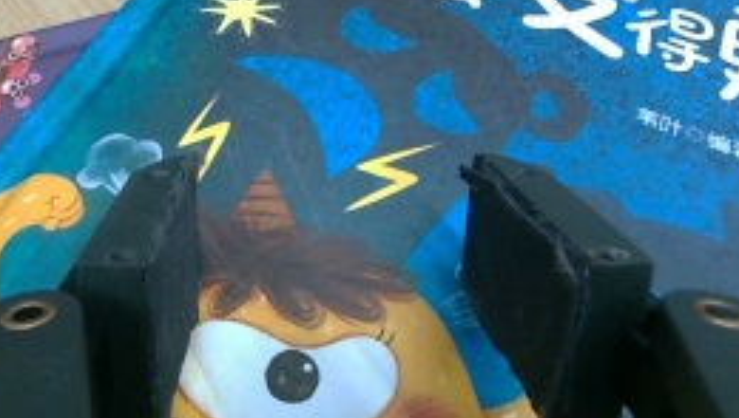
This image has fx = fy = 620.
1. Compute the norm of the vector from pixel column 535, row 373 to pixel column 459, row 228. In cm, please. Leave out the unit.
4.1
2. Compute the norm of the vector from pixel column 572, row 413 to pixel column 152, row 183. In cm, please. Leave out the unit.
6.0
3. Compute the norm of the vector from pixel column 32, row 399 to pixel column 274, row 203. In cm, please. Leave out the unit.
6.7
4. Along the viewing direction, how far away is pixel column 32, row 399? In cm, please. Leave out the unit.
5.1
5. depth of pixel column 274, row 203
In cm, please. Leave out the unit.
11.5
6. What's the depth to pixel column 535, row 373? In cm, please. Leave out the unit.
7.9
